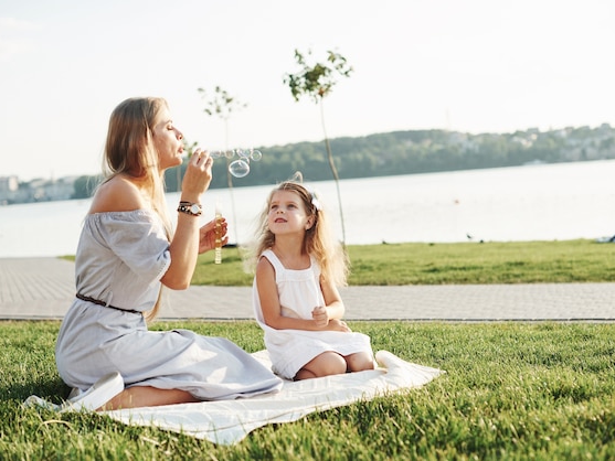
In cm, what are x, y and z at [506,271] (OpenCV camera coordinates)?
(322, 67, 1308)

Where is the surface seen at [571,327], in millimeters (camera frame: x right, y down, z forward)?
(2386, 874, 7306)

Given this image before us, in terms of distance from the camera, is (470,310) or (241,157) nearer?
(241,157)

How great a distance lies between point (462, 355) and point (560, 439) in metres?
2.57

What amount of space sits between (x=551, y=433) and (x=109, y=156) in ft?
8.74

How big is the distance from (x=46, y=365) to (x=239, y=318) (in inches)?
158

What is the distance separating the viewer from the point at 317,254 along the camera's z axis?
211 inches

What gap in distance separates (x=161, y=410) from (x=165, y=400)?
0.22 meters

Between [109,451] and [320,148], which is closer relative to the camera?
[109,451]

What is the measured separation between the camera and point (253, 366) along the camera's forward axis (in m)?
4.61

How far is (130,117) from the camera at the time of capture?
433cm

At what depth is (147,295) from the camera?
439 centimetres

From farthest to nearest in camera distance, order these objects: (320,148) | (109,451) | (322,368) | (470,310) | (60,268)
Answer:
(320,148), (60,268), (470,310), (322,368), (109,451)

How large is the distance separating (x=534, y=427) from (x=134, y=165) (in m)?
2.43

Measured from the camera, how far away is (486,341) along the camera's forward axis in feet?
21.2

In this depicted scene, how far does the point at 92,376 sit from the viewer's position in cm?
431

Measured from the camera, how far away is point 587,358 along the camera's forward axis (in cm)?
550

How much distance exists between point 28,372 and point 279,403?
2.20 metres

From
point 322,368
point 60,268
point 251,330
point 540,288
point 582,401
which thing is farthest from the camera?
point 60,268

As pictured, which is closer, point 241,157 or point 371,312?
point 241,157

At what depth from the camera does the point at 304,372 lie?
4.96 meters

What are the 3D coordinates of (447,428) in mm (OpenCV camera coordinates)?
(613, 866, 3526)

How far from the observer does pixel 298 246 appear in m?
5.43
